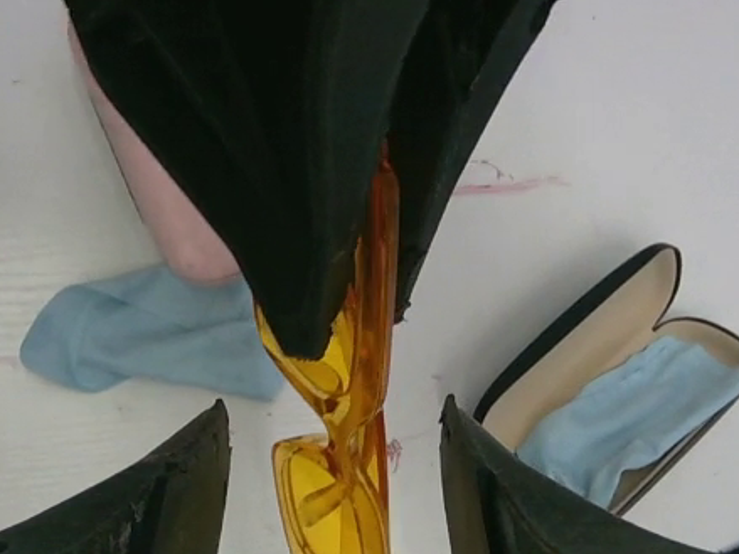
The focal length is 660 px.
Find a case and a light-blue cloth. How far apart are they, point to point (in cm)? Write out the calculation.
Case: pixel (620, 315), depth ≈ 36.5 cm
Light-blue cloth: pixel (638, 408), depth ≈ 37.0 cm
Gap across the image ≈ 5.3 cm
Depth gap = 37.0 - 36.5 = 0.5 cm
Straight-line distance = √(gap across the image² + depth gap²) = √(5.3² + 0.5²) = 5.3 cm
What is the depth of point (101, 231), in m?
0.347
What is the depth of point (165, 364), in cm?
33.9
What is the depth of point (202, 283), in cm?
33.6
